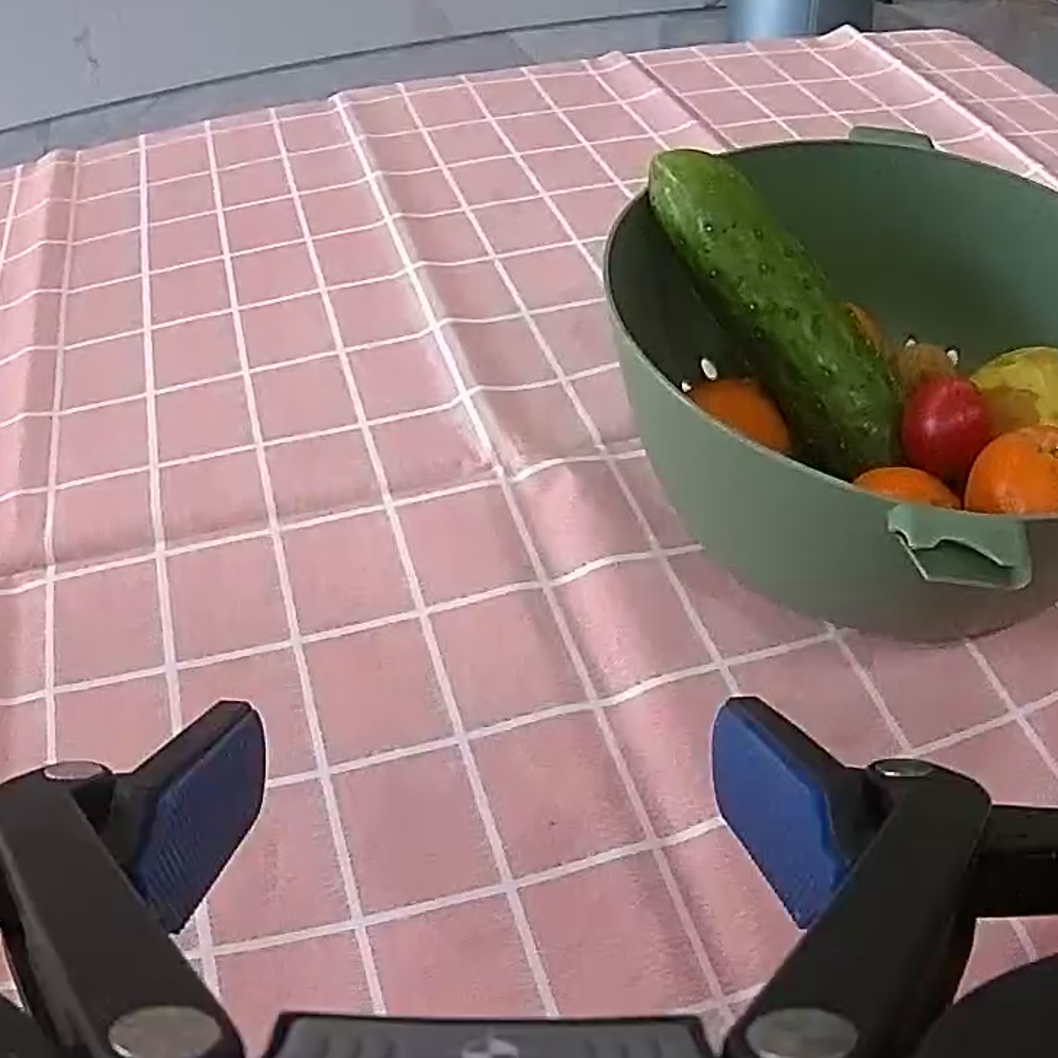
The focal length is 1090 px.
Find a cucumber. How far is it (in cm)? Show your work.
Location: (768, 289)
Opposite edges: (732, 335), (826, 277)
Size in the image = sqrt((826 - 732)^2 + (335 - 277)^2) = 110 px
True size ≈ 3.5 cm
Distance = focal length * true size / size in the image = 1090 * 3.5 / 110 = 34.7 cm
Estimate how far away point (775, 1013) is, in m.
0.063
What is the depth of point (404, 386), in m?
0.408
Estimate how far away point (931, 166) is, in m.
0.370
